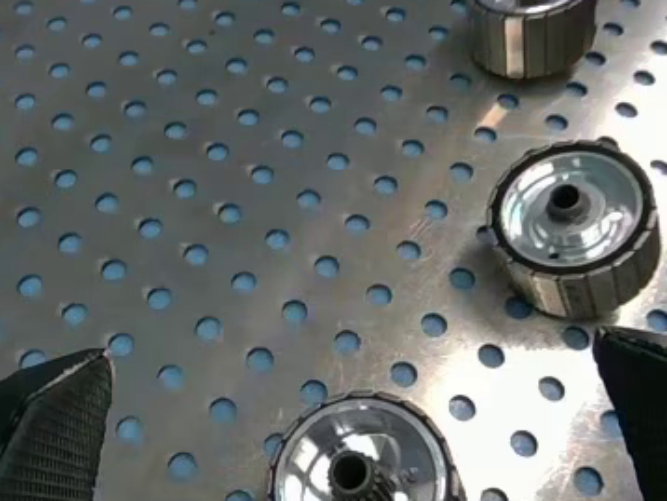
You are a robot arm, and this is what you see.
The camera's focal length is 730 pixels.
Input: Before I do anything, I need to know how wide the metal roller seen at (571, 216) is.
(a) 0.020 meters
(b) 0.037 meters
(c) 0.066 meters
(d) 0.120 meters
Output: b
